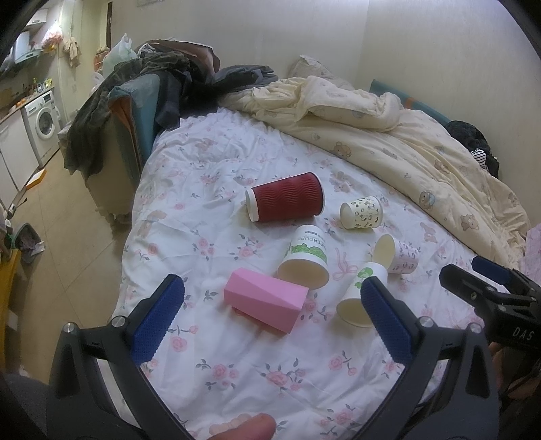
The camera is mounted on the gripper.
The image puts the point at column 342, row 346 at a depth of 23.1 cm.
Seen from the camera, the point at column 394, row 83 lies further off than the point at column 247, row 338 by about 89.5 cm.
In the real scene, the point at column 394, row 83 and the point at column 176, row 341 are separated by 180.3 cm, point to point.
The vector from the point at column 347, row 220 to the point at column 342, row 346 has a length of 23.2 cm.
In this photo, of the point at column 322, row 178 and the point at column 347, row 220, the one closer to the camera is the point at column 347, row 220.
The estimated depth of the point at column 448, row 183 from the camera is 49.8 cm.
